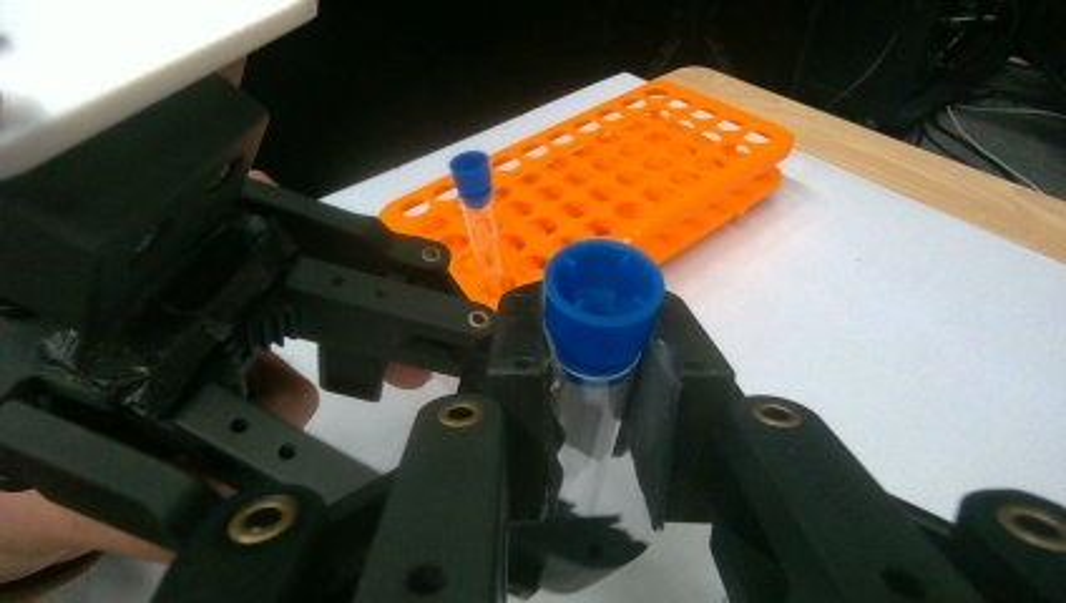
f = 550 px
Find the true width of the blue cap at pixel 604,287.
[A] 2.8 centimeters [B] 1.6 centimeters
B
